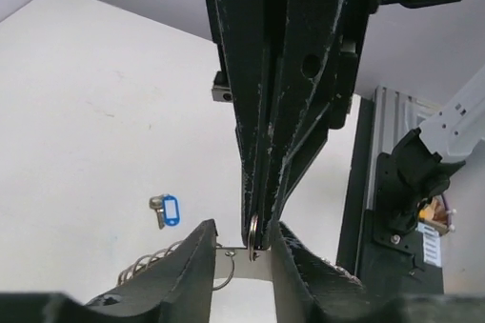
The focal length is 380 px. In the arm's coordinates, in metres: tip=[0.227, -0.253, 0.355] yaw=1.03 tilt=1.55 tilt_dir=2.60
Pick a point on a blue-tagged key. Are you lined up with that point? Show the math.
Blue-tagged key: pixel (171, 203)
Going straight down, the gripper lands at: (231, 257)
Offset right in the image ≈ -0.040 m
Offset up in the image ≈ 0.236 m
Image right, in the arm's axes = (cos(yaw), sin(yaw)) = (cos(1.03), sin(1.03)) = (0.515, 0.857)
Image up, in the arm's axes = (-sin(yaw), cos(yaw)) = (-0.857, 0.515)
Move = offset right · image right + offset up · image up = -0.040 · (0.515, 0.857) + 0.236 · (-0.857, 0.515) = (-0.223, 0.087) m
Target = tip + move = (0.227, -0.253) + (-0.223, 0.087) = (0.004, -0.166) m
Distance to move = √((-0.223)² + 0.087²) = 0.239 m
Lined up (within 0.02 m)? 0.239 ≥ 0.02, so no
